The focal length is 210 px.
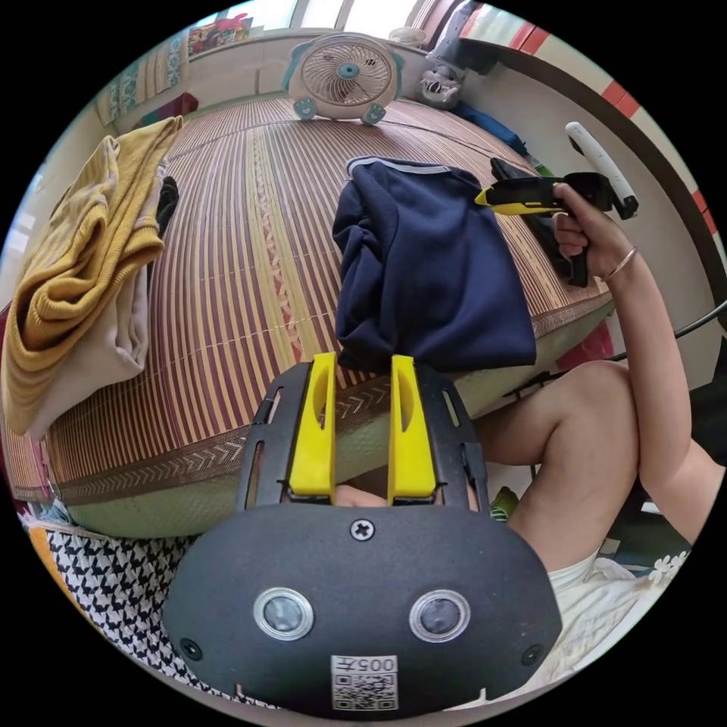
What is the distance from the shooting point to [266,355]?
0.180 meters

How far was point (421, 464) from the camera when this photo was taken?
0.230 ft

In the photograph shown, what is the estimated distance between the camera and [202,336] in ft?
0.537

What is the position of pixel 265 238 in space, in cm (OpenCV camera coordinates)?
(-11.6, -14.9, 20.2)

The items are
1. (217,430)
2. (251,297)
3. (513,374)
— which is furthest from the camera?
(513,374)

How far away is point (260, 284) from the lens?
7.52 inches

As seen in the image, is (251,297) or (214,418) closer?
(214,418)

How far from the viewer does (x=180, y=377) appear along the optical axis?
0.507 feet

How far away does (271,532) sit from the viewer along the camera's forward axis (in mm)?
44

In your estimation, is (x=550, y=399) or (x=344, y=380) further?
(x=550, y=399)

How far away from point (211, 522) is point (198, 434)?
0.122 metres

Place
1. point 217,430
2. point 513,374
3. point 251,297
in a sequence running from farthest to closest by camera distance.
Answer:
point 513,374, point 251,297, point 217,430

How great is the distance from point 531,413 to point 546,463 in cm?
9.3

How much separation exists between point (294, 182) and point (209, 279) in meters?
0.195

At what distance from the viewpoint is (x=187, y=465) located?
14.3 cm

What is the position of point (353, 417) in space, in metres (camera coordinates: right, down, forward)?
(-0.012, 0.044, 0.187)

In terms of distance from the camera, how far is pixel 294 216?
217 millimetres

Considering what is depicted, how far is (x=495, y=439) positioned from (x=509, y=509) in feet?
0.616

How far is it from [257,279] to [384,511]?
225mm

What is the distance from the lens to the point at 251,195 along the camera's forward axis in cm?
21.0

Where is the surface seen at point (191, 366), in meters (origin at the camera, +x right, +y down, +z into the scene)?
(-0.162, -0.001, 0.158)

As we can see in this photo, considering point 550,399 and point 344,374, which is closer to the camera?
point 344,374

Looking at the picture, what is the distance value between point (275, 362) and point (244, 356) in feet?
0.097
